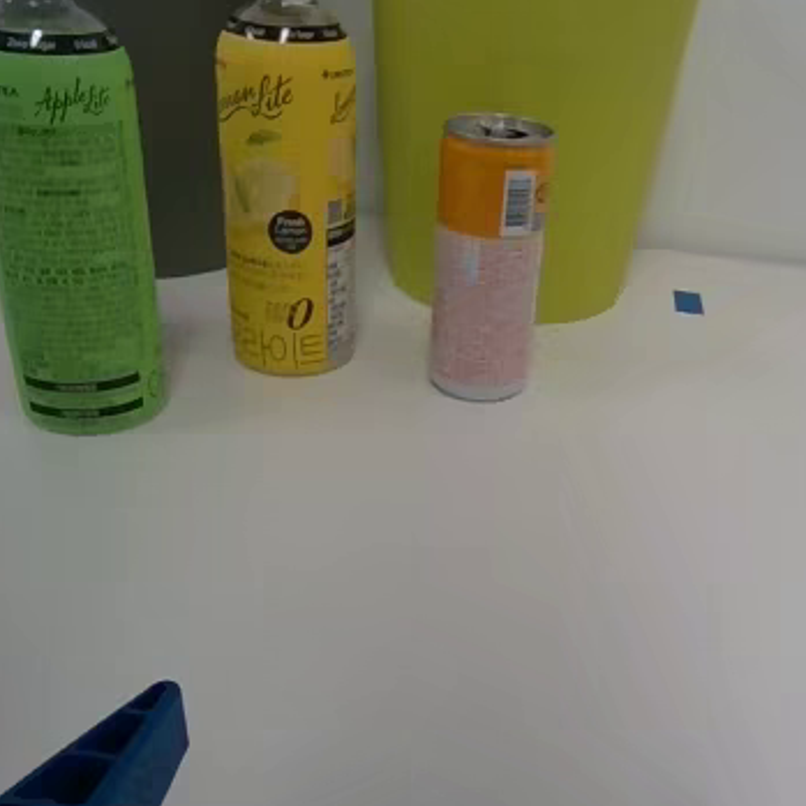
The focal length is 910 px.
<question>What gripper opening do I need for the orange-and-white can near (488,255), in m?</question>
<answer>I'd estimate 0.051 m.</answer>
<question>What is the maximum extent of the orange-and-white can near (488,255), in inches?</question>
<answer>Approximately 5.6 in.</answer>
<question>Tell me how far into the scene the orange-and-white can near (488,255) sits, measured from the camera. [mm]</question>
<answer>Depth: 424 mm.</answer>
